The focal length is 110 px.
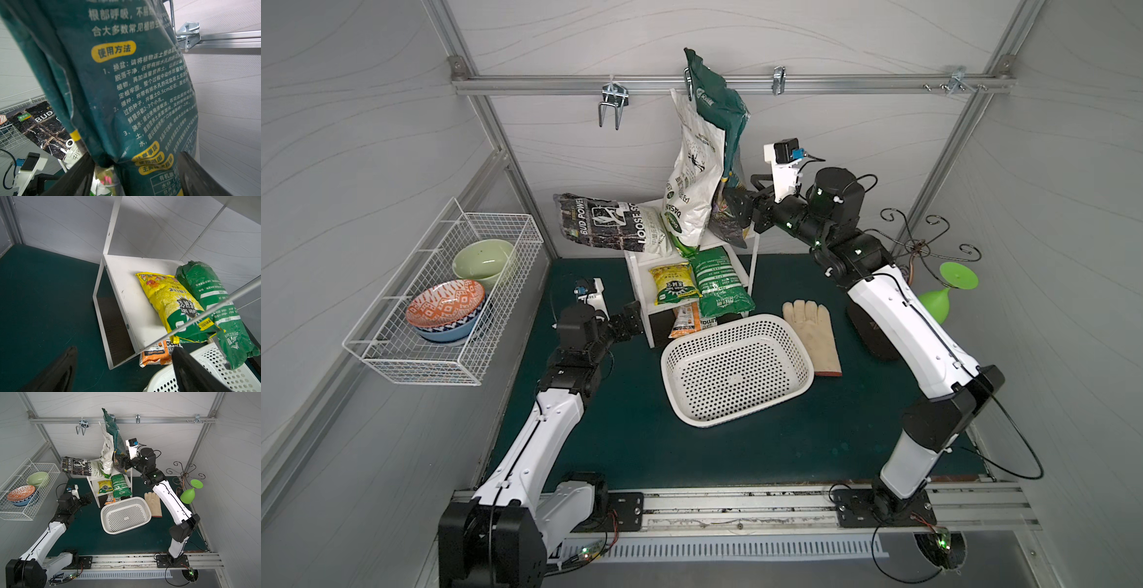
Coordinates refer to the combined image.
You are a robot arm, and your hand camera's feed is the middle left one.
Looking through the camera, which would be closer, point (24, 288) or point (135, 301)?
point (135, 301)

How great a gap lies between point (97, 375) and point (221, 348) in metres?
0.25

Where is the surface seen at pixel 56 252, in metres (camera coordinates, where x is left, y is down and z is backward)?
(0.319, -0.167, -0.447)

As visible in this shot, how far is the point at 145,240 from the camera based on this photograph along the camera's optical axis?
0.46 metres

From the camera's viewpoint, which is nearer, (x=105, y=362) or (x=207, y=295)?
(x=207, y=295)

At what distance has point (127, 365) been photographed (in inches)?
11.60

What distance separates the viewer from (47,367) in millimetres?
68

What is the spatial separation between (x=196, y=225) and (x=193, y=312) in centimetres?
39.8

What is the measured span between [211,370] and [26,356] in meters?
0.52

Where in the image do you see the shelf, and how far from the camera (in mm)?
(122, 272), 233 mm

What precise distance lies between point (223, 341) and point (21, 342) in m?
0.40

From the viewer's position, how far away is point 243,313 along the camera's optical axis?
2.273ft

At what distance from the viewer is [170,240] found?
468 mm

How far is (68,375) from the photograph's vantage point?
83mm

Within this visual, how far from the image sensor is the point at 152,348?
264mm

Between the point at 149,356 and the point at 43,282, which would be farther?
the point at 43,282

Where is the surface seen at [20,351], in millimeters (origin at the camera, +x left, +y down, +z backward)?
(237, 115, -227)

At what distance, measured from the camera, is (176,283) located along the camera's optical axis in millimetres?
221
